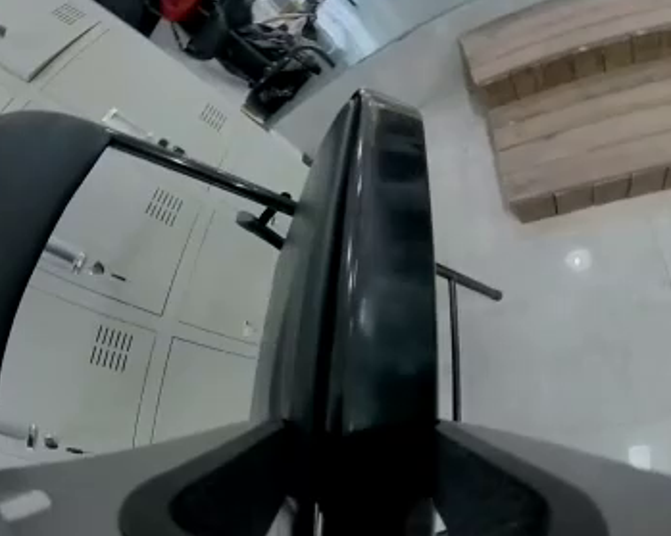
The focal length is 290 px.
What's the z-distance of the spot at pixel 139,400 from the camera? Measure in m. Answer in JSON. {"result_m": 0.433}
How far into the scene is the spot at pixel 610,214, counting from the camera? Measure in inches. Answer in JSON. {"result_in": 17.9}
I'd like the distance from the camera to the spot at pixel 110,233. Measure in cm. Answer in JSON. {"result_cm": 45.7}
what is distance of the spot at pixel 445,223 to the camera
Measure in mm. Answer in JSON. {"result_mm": 761}
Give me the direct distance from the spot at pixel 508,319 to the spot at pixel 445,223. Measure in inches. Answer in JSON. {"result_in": 12.8}
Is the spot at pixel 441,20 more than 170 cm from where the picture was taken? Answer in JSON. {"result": false}
